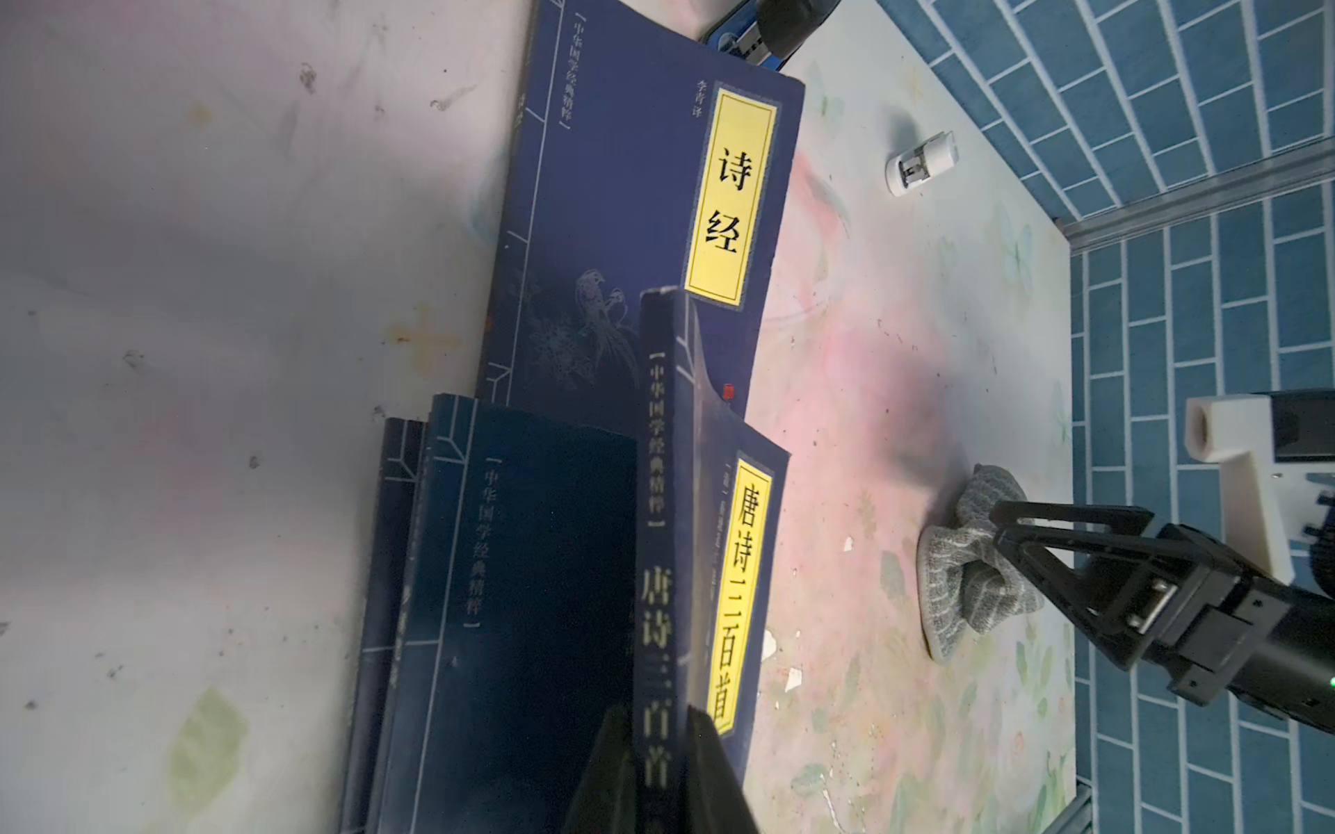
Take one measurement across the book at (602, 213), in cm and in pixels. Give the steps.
Actual size ≈ 12.8 cm
Edges: (505, 197), (775, 243)
Size in pixels = √((775 - 505)² + (243 - 197)²) = 274 px
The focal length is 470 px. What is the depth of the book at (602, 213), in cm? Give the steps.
Depth = focal length · actual size / size in pixels = 470 · 12.8 / 274 = 22.0 cm
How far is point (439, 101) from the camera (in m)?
0.177
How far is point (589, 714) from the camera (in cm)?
14.2
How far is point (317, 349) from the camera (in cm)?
15.3
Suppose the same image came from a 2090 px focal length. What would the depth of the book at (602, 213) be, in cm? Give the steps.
Depth = focal length · actual size / size in pixels = 2090 · 12.8 / 274 = 97.6 cm
